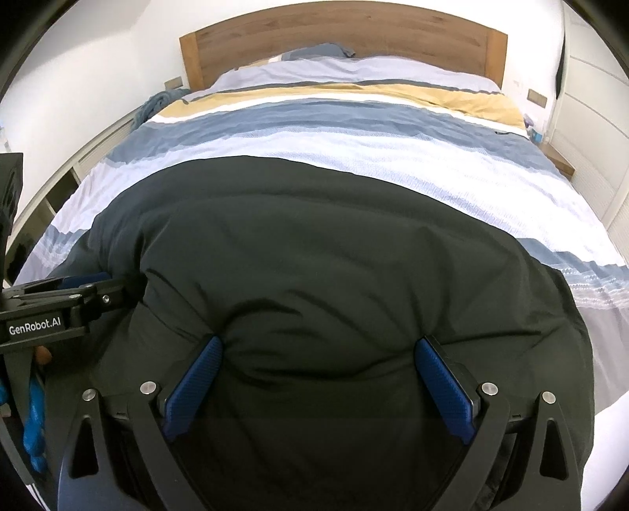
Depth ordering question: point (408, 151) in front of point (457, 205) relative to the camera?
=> no
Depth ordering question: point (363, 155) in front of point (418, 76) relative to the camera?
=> yes
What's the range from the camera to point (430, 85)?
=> approx. 691mm
